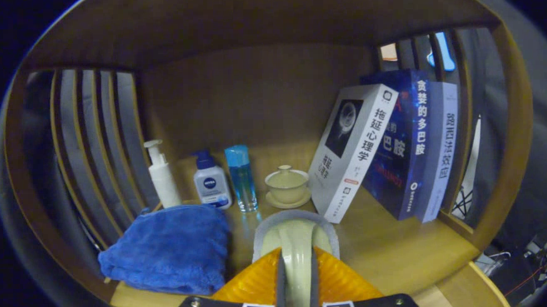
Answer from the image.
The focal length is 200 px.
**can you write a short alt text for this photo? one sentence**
a gripper reaches into a wooden shelf holding a blue towel, bottles, a lidded cup and some books.

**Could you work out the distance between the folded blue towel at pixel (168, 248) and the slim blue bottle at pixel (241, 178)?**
Approximately 0.191 m

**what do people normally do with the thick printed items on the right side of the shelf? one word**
read

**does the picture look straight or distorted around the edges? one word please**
distorted

